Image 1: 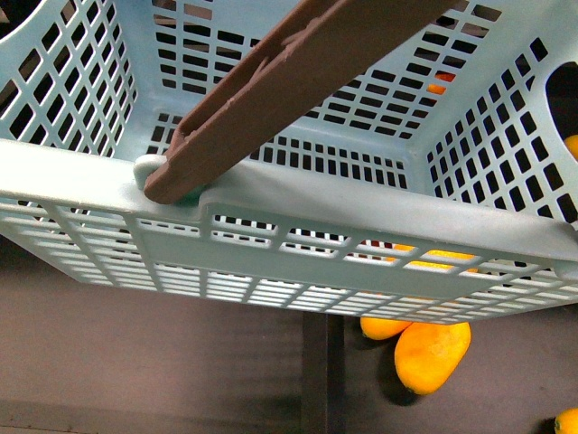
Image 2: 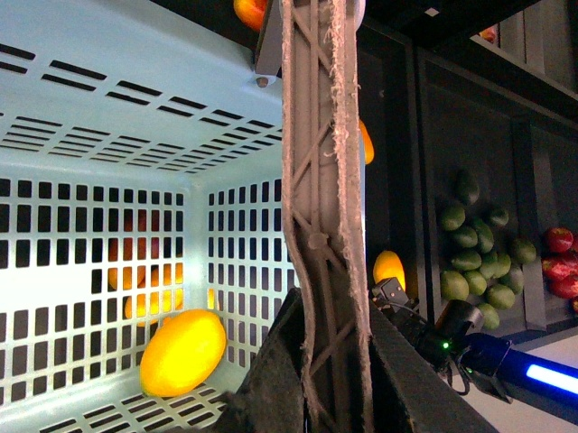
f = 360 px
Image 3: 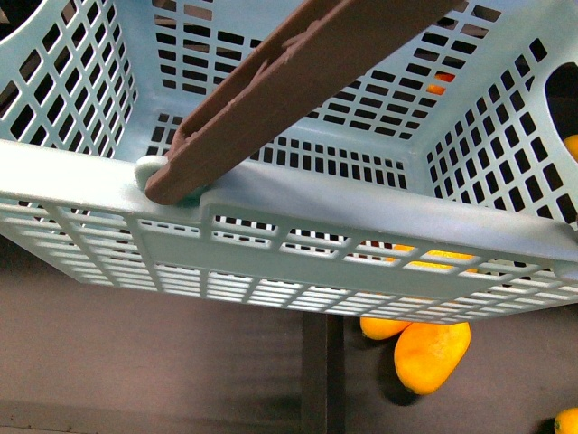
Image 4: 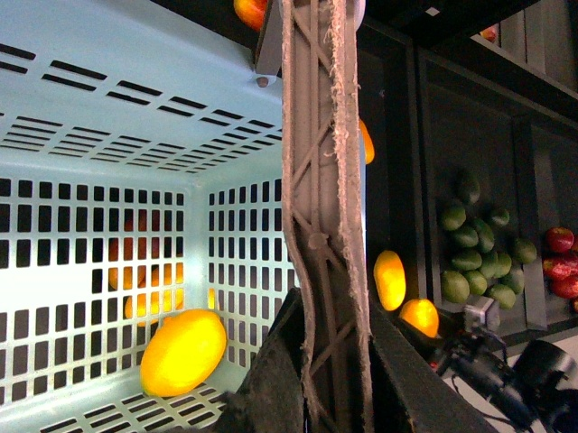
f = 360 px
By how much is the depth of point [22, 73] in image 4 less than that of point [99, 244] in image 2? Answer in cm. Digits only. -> 15.7
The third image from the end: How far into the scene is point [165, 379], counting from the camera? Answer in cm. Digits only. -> 31.8
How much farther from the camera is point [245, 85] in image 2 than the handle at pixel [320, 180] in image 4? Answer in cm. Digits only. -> 12.0
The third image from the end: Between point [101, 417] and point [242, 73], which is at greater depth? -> point [101, 417]
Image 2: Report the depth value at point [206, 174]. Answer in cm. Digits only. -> 36.3
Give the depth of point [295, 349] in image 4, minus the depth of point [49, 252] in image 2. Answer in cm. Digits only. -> -23.1
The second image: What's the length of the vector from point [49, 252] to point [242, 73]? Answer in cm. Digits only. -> 23.6
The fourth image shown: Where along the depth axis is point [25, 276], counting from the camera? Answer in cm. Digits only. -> 29.2
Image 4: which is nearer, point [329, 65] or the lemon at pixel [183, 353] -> point [329, 65]
